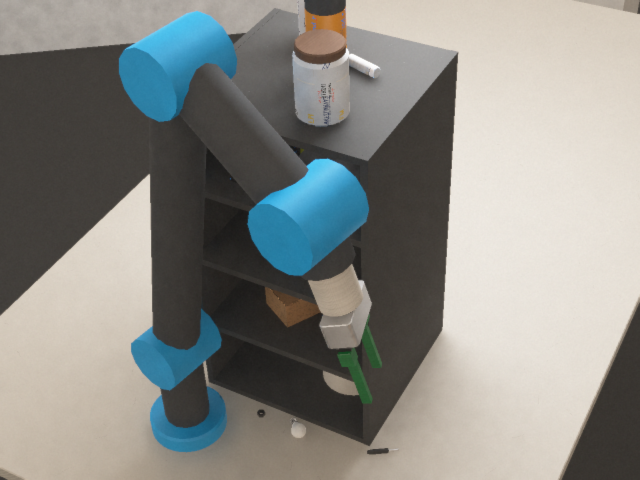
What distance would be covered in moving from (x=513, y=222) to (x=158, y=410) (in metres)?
0.874

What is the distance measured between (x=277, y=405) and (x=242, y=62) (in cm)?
62.5

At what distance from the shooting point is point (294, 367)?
1997mm

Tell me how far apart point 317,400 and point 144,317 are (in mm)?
413

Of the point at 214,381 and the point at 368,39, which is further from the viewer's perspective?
the point at 214,381

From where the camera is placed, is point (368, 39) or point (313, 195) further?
point (368, 39)

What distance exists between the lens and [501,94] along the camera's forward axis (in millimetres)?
2684

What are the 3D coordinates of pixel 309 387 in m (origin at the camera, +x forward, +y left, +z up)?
(1.959, 0.019, -0.267)

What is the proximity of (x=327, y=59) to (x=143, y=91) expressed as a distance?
26.3 cm

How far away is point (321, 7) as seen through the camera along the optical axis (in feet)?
5.042

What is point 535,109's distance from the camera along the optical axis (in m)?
2.629

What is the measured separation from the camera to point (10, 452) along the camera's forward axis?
1.884 meters

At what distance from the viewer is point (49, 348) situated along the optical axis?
2.072 meters

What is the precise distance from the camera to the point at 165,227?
153.2 centimetres

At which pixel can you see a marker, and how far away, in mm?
[363, 66], 1628 mm

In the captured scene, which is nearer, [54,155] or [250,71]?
[250,71]

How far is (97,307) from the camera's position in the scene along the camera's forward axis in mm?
2154

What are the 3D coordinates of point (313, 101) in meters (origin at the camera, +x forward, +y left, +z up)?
(1.504, 0.009, 0.192)
